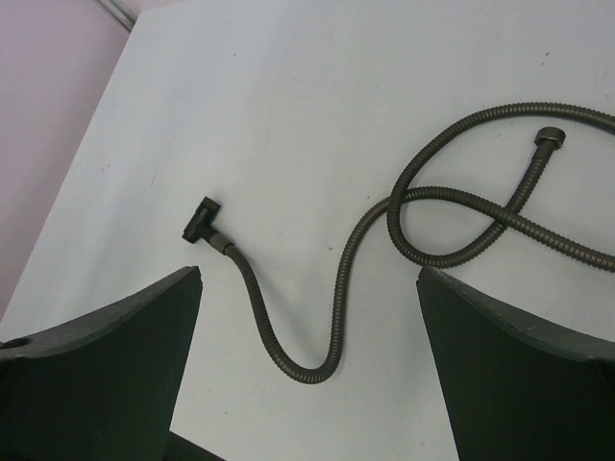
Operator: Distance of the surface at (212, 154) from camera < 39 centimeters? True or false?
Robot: false
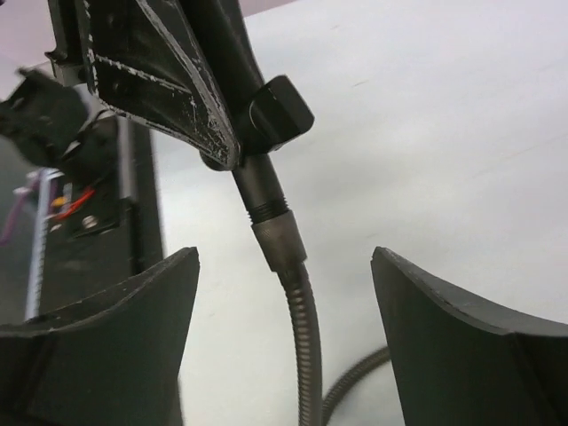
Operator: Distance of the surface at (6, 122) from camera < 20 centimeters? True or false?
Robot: false
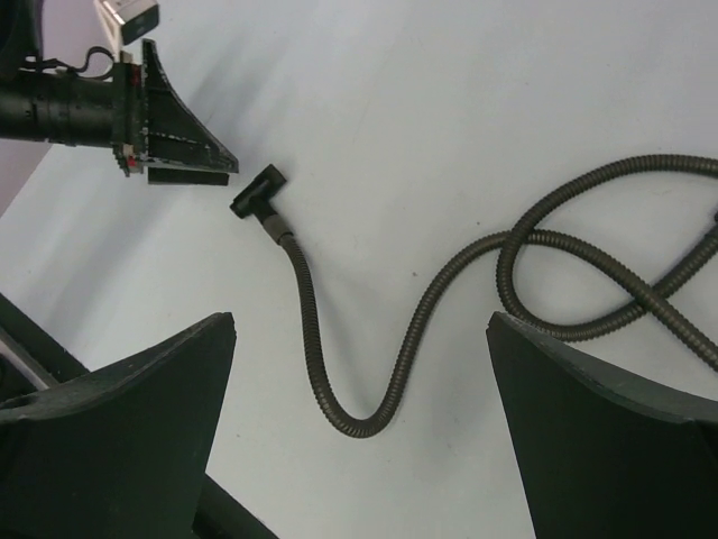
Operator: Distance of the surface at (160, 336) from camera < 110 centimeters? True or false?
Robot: true
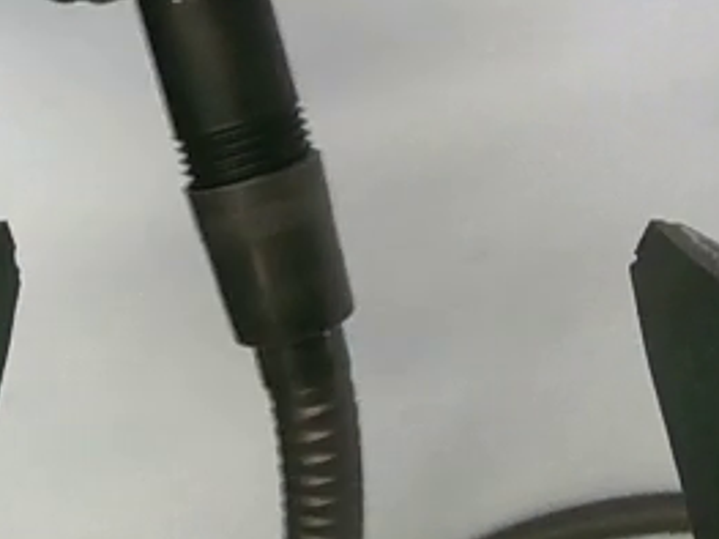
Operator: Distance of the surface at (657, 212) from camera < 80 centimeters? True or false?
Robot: true
